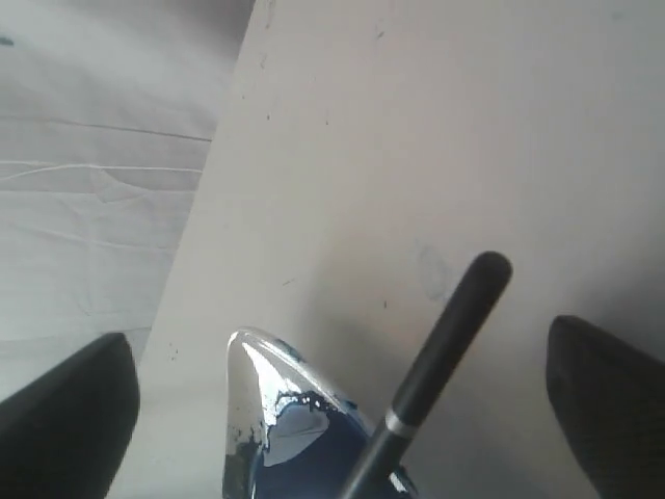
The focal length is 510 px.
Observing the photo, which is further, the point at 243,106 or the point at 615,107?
the point at 243,106

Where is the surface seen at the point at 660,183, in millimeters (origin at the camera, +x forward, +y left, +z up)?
(109, -70, 9)

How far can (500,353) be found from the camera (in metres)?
0.147

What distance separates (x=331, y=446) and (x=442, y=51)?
0.160 meters

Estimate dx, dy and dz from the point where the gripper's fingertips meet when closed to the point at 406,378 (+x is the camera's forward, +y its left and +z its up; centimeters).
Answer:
(1.2, -1.8, -0.5)

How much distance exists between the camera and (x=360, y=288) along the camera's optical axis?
0.211m

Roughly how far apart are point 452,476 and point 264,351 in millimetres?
109

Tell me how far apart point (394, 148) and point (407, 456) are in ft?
0.364

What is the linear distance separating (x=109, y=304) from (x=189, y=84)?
0.423 m

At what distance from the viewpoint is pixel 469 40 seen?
0.158 meters

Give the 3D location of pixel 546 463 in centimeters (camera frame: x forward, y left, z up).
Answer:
(13.3, -5.5, -6.1)

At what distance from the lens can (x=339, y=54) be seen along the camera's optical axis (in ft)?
0.749

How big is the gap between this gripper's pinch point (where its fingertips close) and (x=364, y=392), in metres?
0.094

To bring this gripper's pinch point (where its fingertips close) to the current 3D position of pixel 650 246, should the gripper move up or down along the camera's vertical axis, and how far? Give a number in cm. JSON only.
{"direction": "up", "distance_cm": 3.0}

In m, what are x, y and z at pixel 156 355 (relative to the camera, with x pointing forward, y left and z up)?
(0.596, 0.202, -0.147)

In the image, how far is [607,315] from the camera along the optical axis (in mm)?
119

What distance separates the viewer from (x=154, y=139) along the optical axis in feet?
1.704

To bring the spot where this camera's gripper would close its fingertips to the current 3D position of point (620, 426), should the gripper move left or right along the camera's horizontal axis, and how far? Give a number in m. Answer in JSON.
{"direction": "right", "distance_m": 0.051}

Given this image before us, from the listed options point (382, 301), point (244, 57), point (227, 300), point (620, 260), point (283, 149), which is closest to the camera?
point (620, 260)

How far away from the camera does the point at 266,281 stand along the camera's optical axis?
0.301 metres

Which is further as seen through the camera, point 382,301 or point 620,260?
point 382,301

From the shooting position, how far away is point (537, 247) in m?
0.136

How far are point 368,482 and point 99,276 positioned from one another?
625mm

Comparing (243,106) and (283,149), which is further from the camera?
(243,106)

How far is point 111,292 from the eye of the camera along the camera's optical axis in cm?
72.8

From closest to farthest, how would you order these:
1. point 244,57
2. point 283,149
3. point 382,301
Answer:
point 382,301
point 283,149
point 244,57

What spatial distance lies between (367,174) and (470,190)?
0.059 m
